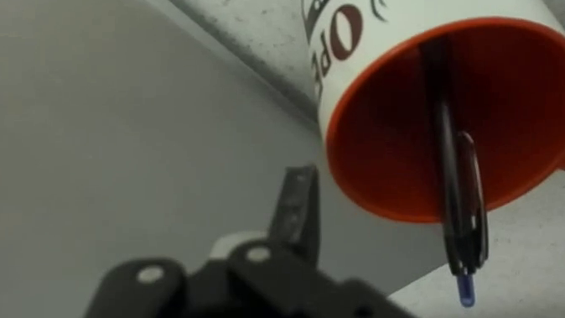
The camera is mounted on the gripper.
**Question:** Checking: how far is the point at (406, 254) from my camera right now? [millimeters]
**Answer:** Roughly 359 mm.

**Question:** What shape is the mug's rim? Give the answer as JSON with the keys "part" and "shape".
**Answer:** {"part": "mug rim", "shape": "round"}

**Question:** Estimate the true distance between the black pen at (462, 205) and the point at (406, 254). [millimeters]
**Answer:** Roughly 170 mm.

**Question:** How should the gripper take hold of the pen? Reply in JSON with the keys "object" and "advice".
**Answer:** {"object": "pen", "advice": "Grip the end that sticks out past the rim and draw it straight out without knocking the mug."}

**Question:** The point at (300, 35): how much farther than the black pen at (462, 205)? [millimeters]
**Answer:** Roughly 74 mm.

**Question:** Quick one: depth of the point at (105, 113)? [millimeters]
**Answer:** Roughly 269 mm.

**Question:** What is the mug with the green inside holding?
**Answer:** A pen, but the mug's inside is orange-red.

